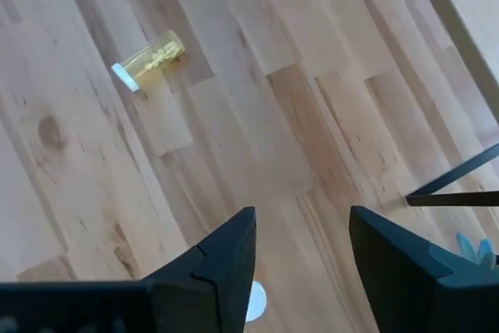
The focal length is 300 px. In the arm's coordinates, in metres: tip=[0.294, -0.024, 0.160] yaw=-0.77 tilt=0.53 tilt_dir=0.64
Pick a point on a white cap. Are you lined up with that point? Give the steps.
White cap: pixel (118, 69)
Where the gripper would land: (274, 216)
Error right in the image ≈ -0.135 m
Error up in the image ≈ 0.120 m
Image right, in the arm's axes = (cos(yaw), sin(yaw)) = (cos(-0.77), sin(-0.77)) = (0.718, -0.696)
Image up, in the arm's axes = (-sin(yaw), cos(yaw)) = (0.696, 0.718)
Move = error right * image right + error up * image up = -0.135 * (0.718, -0.696) + 0.120 * (0.696, 0.718) = (-0.013, 0.180) m
Target = tip + move = (0.294, -0.024) + (-0.013, 0.180) = (0.281, 0.156) m
Length of the move = sqrt((-0.013)^2 + 0.180^2) = 0.180 m
Lined up (within 0.02 m)? 0.180 >= 0.02, so no
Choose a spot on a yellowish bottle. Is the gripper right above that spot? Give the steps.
Yellowish bottle: pixel (167, 47)
Where the gripper would land: (274, 216)
Error right in the image ≈ -0.102 m
Error up in the image ≈ 0.154 m
Image right, in the arm's axes = (cos(yaw), sin(yaw)) = (cos(-0.77), sin(-0.77)) = (0.718, -0.696)
Image up, in the arm's axes = (-sin(yaw), cos(yaw)) = (0.696, 0.718)
Move = error right * image right + error up * image up = -0.102 * (0.718, -0.696) + 0.154 * (0.696, 0.718) = (0.034, 0.182) m
Target = tip + move = (0.294, -0.024) + (0.034, 0.182) = (0.328, 0.158) m
Length of the move = sqrt(0.034^2 + 0.182^2) = 0.185 m
Lined up (within 0.02 m)? 0.185 >= 0.02, so no
